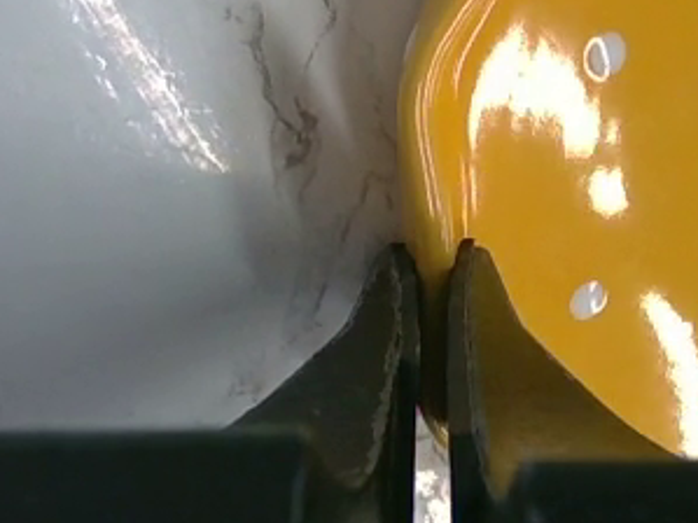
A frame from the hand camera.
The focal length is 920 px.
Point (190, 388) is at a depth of 6 inches.
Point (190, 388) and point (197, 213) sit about 1 inch from each other.
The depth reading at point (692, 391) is 8 inches.
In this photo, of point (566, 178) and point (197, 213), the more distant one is point (566, 178).
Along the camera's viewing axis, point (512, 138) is 6 inches out.
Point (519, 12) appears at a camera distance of 6 inches.
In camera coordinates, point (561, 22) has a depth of 6 inches.
